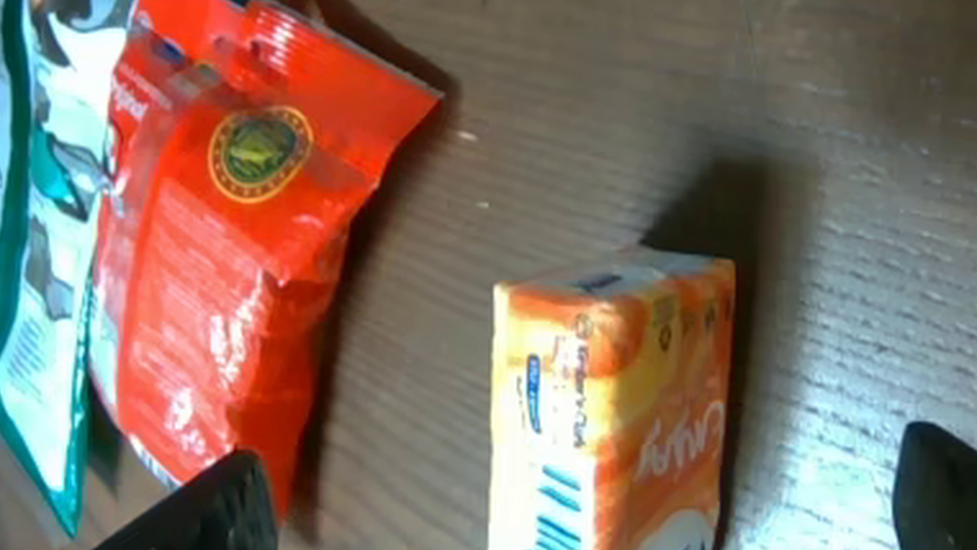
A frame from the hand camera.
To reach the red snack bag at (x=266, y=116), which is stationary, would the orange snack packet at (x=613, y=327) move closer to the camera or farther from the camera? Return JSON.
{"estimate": "farther"}
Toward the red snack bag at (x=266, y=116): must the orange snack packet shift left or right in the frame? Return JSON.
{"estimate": "left"}
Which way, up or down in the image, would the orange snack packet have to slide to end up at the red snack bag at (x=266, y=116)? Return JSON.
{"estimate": "up"}
